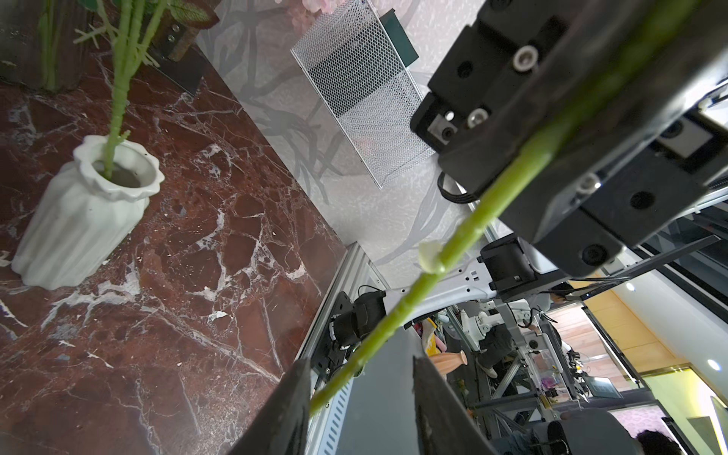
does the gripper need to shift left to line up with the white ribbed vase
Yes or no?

Yes

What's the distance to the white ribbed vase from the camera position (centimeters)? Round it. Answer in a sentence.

As far as I can tell, the white ribbed vase is 19 centimetres from the camera.

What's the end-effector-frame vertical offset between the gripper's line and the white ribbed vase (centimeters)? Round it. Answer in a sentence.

In the gripper frame, the vertical correction needed to align with the white ribbed vase is 1 centimetre up.

